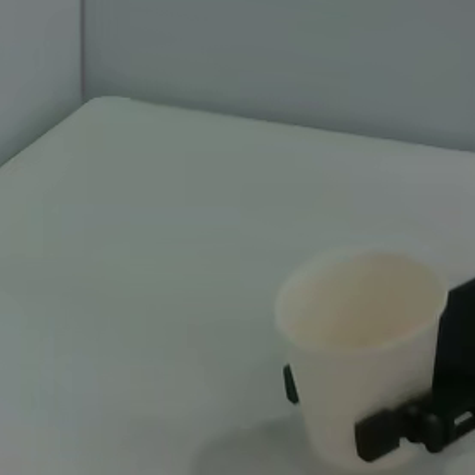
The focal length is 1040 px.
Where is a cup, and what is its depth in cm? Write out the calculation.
Pixel: (347, 338)
Endpoints: (333, 464), (369, 249)
Span in pixels = √((369 - 333)² + (464 - 249)²) = 218 px
Actual span ≈ 10.5 cm
Depth = focal length · actual span / span in pixels = 1040 · 10.5 / 218 = 50.1 cm
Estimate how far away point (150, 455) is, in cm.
53.1
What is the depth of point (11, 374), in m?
0.589
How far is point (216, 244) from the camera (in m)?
0.746
